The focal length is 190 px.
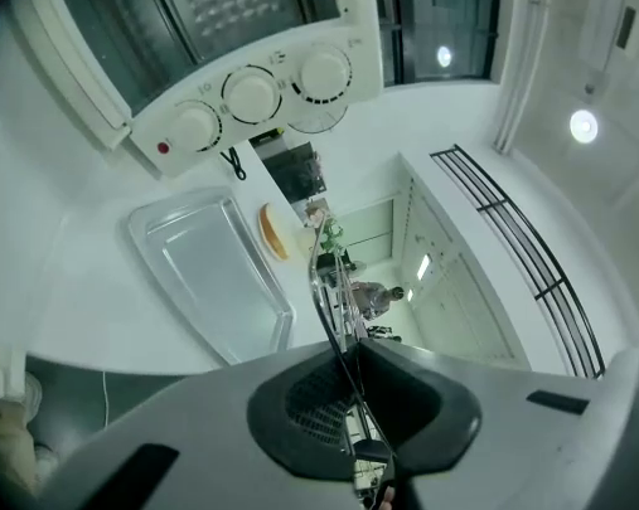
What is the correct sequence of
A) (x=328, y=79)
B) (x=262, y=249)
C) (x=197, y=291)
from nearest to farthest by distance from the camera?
(x=328, y=79)
(x=197, y=291)
(x=262, y=249)

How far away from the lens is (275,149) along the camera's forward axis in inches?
101.56

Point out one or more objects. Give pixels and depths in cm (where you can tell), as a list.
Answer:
- tray [204,275]: 23.3 cm
- rack [338,295]
- oven knobs [255,93]: 12.7 cm

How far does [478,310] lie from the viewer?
2.31 meters

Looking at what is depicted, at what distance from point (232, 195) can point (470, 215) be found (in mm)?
2804

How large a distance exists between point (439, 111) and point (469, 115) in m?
0.72

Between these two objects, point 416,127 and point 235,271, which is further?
point 416,127

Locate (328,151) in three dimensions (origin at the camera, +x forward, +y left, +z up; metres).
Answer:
(2.842, -0.103, 1.667)

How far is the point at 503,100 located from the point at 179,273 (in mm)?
4885

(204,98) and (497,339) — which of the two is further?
(497,339)

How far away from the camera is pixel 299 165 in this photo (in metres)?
2.35

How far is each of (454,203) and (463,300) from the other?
5.829ft

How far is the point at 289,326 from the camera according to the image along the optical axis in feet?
1.34

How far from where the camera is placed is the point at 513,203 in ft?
6.55

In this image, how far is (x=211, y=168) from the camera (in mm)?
307

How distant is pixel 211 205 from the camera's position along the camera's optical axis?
0.28m

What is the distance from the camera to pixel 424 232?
368.0 cm

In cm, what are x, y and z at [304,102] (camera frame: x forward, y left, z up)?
(14.4, 1.8, 13.6)
